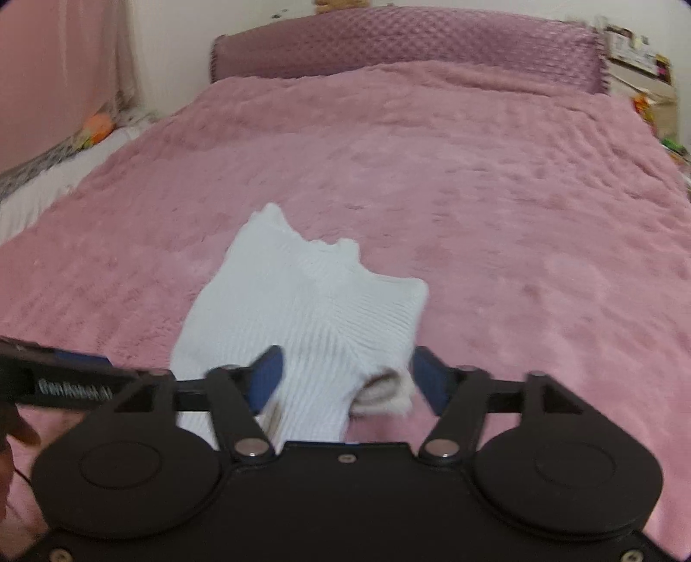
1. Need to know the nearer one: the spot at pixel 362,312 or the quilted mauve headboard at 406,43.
The spot at pixel 362,312, by the look of it.
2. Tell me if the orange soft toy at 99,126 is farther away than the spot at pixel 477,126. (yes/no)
yes
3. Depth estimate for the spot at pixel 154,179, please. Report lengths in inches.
Looks like 29.0 inches.
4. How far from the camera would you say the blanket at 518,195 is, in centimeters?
The depth is 48.8 centimeters.
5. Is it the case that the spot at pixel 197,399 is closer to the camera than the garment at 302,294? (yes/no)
yes
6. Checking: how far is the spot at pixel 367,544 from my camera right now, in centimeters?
Around 3.5 centimeters.
